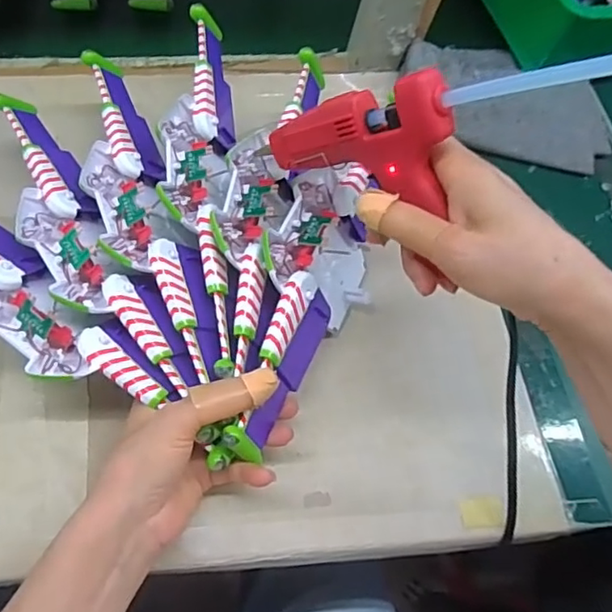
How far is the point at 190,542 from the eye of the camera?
1.195ft

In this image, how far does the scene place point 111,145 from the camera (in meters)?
0.386

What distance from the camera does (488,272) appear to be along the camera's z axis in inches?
11.69

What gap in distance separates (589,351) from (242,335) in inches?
7.22

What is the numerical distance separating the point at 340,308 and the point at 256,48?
0.726m

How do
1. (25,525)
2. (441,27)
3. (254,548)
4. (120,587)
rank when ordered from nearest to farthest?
(120,587) → (25,525) → (254,548) → (441,27)

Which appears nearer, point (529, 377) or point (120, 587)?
point (120, 587)

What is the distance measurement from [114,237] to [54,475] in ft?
0.521

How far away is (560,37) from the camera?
0.543m

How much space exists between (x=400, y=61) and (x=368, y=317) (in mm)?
258

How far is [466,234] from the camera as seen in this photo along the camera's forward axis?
0.296 metres

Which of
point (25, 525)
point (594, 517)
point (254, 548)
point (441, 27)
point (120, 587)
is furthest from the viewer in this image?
point (441, 27)

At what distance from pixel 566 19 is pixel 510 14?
6.1cm

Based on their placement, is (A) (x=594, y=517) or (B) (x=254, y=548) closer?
(B) (x=254, y=548)

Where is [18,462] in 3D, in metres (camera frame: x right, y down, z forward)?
(-0.187, 0.102, 0.352)

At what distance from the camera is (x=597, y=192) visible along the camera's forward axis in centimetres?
55.0

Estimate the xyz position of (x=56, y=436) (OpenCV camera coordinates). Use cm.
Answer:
(-16.7, 8.7, 36.4)

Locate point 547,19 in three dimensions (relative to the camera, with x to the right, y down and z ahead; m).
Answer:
(0.212, -0.261, 0.545)

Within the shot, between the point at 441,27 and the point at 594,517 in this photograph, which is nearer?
the point at 594,517

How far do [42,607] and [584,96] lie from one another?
0.599 metres

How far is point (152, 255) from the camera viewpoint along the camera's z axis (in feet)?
1.196

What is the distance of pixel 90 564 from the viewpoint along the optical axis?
0.958 feet

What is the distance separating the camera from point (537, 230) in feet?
0.959
